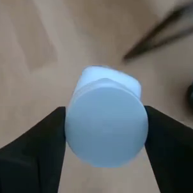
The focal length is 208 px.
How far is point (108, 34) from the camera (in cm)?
33.8
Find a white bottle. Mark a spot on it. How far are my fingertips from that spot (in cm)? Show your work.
Where the fingertips would meet: at (102, 114), depth: about 10.9 cm
White bottle: at (105, 119), depth: about 9.1 cm
Ahead = object depth - fingertip depth = 9.1 - 10.9 = -1.8 cm
Right of the fingertips: about 0.0 cm
Down from the fingertips: about -0.1 cm
Distance = sqrt(ahead^2 + right^2 + down^2) = sqrt((-1.8)^2 + 0.0^2 + (-0.1)^2) = 1.8 cm
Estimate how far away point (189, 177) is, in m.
0.063
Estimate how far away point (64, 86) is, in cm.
32.3
